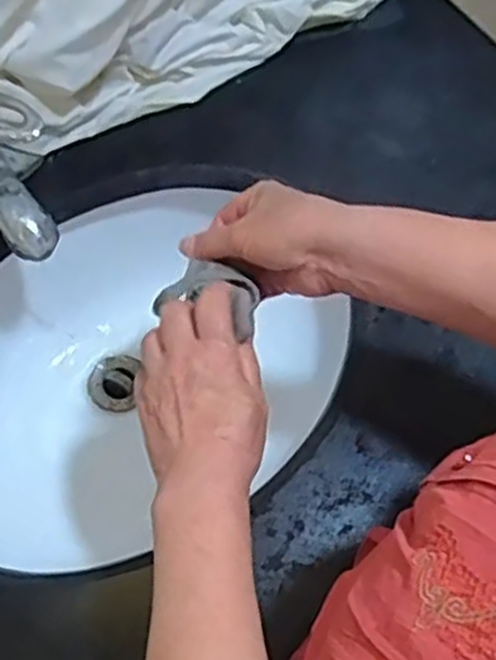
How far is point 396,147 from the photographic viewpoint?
0.728m

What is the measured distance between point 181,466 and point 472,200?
0.390m

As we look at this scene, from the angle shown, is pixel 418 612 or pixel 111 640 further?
pixel 111 640

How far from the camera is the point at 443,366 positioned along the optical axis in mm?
634

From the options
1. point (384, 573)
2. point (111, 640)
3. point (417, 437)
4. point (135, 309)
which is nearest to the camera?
point (384, 573)

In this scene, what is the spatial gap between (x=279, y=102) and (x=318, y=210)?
262mm

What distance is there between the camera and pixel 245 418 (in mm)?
458

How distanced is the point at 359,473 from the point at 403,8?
431 millimetres

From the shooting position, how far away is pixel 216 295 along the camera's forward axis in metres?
0.497

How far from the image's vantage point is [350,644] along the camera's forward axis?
0.957ft

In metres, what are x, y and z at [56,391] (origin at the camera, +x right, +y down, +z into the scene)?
(-0.192, 0.064, 0.778)

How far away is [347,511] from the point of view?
575mm

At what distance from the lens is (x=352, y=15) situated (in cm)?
75.4

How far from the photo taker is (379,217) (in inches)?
19.20

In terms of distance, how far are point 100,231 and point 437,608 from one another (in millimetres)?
573

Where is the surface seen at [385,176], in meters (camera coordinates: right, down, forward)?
(0.117, -0.126, 0.722)

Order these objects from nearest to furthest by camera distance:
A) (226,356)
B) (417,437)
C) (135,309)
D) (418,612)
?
(418,612)
(226,356)
(417,437)
(135,309)

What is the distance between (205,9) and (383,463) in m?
0.408

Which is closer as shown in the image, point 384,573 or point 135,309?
point 384,573

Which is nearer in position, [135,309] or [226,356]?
[226,356]

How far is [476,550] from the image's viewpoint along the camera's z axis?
285 millimetres

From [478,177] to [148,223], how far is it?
29.8cm

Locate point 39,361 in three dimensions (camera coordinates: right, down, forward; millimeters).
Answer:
(-207, 34, 777)
